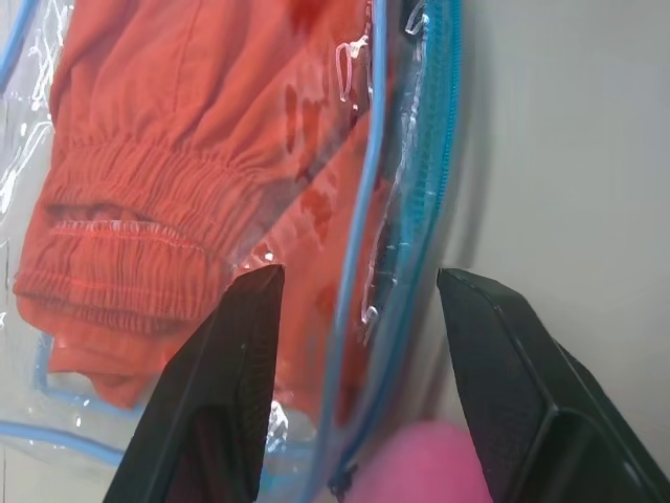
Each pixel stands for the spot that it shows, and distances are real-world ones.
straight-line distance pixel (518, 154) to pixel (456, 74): 1.1 inches
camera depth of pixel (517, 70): 4.7 inches
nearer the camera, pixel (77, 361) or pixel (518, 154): pixel (518, 154)
